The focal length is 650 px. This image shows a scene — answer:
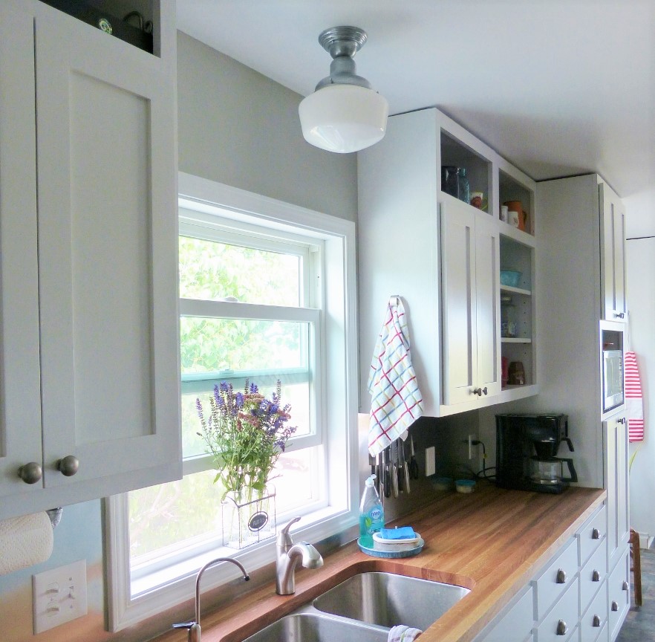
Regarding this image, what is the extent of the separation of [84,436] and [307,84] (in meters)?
1.49

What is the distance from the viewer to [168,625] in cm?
168

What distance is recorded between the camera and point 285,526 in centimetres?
196

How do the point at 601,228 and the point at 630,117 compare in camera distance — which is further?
the point at 601,228

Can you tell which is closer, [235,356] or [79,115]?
[79,115]

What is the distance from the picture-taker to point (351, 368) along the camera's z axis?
7.91ft

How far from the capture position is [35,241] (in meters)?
0.98

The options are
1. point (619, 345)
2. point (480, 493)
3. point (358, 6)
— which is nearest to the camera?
point (358, 6)

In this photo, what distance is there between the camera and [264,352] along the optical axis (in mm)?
2219

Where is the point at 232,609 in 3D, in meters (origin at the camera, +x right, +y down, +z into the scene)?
(-0.26, 0.80, 1.81)

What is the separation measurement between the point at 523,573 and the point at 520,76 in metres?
1.58

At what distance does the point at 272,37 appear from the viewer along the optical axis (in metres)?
1.80

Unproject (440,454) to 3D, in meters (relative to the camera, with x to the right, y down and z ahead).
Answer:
(0.59, 0.69, 3.38)

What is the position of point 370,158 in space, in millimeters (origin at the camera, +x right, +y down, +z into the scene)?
(163, -619, 2479)

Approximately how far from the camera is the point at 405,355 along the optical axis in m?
2.31

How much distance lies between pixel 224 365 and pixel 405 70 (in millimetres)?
1084

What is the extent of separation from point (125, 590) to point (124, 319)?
31.6 inches

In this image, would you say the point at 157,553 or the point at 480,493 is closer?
the point at 157,553

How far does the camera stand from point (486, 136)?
2686mm

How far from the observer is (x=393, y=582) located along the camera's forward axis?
217cm

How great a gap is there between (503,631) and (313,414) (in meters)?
0.94

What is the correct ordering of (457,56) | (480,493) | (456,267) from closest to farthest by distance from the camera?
(457,56) < (456,267) < (480,493)

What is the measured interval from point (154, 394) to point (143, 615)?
2.49ft
